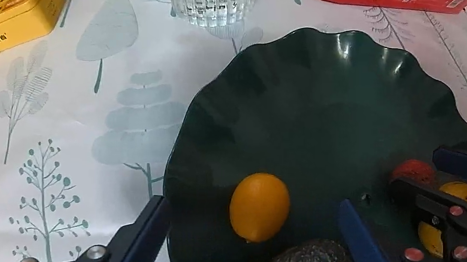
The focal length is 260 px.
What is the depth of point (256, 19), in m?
0.214
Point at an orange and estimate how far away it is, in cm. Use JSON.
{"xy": [259, 205], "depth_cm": 12.8}
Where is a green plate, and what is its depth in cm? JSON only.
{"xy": [323, 112], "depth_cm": 17.8}
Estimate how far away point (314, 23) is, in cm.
22.0
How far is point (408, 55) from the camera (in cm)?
18.3
